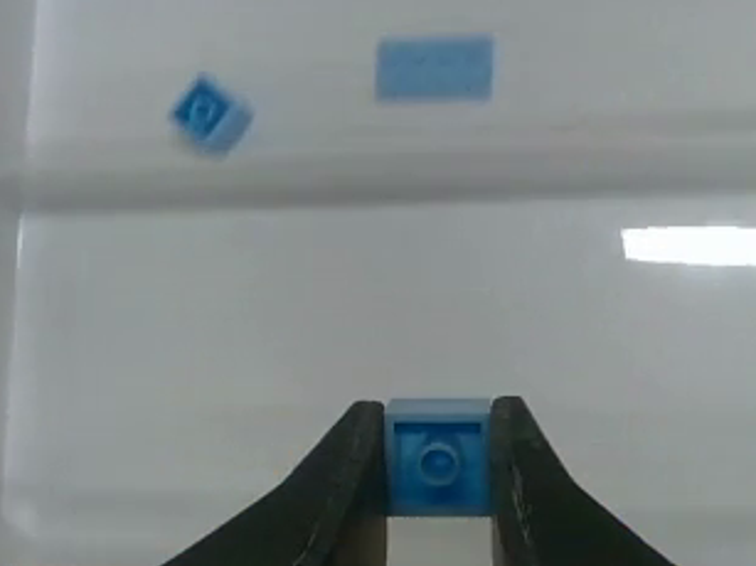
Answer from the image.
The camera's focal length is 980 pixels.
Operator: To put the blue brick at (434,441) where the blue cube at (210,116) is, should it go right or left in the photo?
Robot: Left.
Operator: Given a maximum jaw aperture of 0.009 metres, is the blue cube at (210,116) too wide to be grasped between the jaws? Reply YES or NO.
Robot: YES.
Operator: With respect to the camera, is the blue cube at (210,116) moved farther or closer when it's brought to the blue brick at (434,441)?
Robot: Closer.
